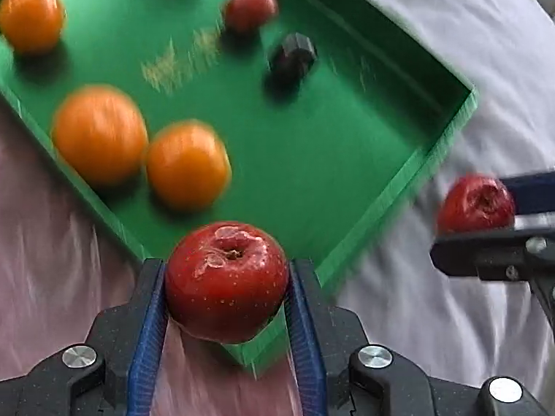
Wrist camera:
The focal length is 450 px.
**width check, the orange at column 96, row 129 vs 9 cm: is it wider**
no

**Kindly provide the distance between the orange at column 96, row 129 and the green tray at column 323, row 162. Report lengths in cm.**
12.5 cm

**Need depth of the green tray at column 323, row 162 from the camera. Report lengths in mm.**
246 mm

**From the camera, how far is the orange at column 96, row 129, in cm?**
19.3 cm

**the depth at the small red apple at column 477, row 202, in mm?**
150 mm

